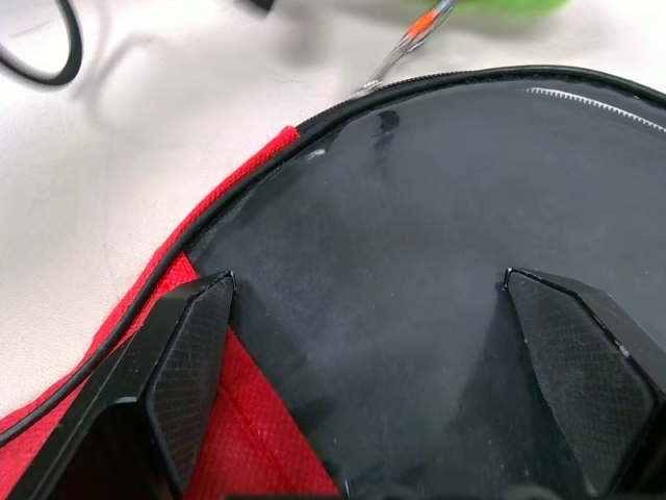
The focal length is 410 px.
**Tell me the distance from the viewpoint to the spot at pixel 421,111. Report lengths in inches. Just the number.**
5.0

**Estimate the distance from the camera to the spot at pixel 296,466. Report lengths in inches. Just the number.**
3.1

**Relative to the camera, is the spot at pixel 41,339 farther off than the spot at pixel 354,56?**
no

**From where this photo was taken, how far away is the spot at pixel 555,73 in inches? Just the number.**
5.2

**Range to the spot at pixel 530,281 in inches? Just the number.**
3.6

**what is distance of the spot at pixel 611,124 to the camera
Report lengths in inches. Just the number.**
5.1

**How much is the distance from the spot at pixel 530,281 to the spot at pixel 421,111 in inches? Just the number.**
2.5

